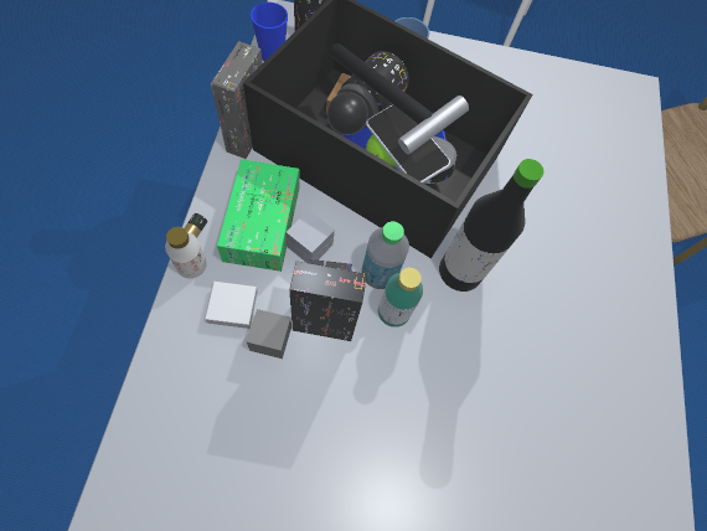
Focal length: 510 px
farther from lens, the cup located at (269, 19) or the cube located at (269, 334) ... The cup.
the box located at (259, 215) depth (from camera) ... 0.82 meters.
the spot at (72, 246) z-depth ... 1.84 meters.
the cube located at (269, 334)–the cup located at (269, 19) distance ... 0.63 meters.
